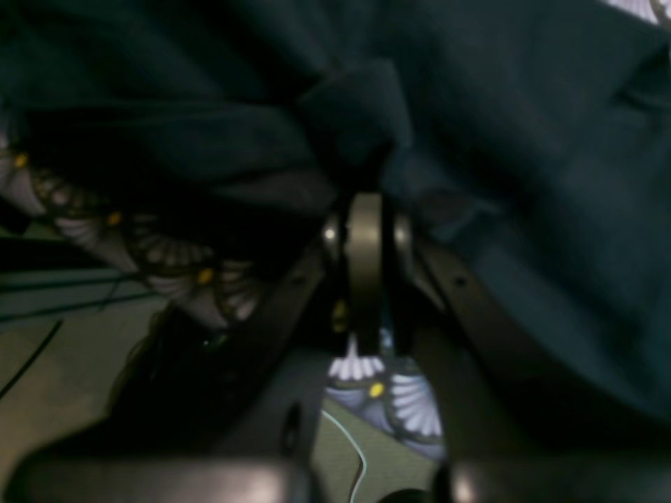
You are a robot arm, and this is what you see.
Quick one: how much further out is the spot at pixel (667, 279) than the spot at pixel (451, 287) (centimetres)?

4.7 centimeters

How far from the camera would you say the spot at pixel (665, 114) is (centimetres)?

13.0 centimeters

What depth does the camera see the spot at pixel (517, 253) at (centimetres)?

13.1 centimeters

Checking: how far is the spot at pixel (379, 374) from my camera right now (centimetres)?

14.2 centimeters

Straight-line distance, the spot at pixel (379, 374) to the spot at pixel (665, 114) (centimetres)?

14.6 centimeters

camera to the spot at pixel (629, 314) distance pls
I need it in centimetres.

12.5 centimeters

